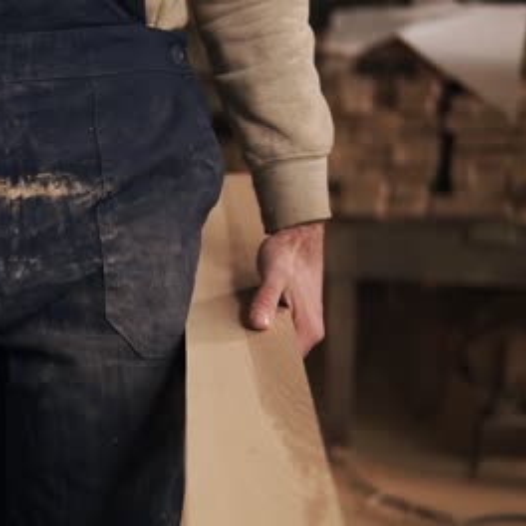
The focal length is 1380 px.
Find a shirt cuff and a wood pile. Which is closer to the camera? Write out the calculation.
Shirt cuff: at (293, 192), depth ~ 132.8 cm
Wood pile: at (385, 132), depth ~ 273.1 cm
Comparison: 132.8 < 273.1
Closer: shirt cuff
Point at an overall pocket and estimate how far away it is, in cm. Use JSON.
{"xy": [152, 204], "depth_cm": 122.5}
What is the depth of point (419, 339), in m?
3.510
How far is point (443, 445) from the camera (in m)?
3.031
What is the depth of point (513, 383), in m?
2.902
